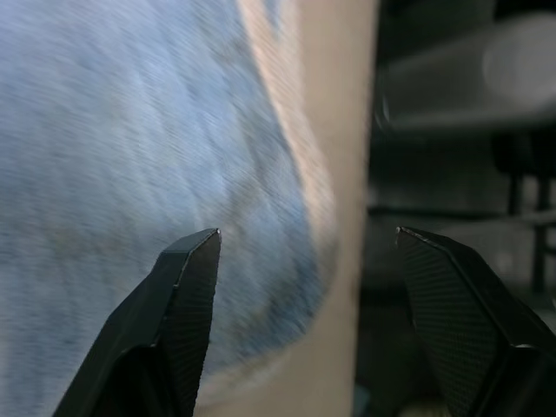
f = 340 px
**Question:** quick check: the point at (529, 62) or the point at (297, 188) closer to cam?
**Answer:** the point at (297, 188)

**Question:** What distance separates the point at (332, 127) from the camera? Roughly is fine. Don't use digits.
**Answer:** one hundred thirty-five millimetres

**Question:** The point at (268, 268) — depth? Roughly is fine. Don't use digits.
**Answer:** one hundred twenty-seven millimetres

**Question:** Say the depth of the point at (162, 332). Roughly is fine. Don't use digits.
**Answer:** sixty-one millimetres

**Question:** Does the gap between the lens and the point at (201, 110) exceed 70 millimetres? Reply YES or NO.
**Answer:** YES

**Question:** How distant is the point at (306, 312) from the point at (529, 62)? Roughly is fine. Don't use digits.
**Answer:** two hundred sixty-nine millimetres

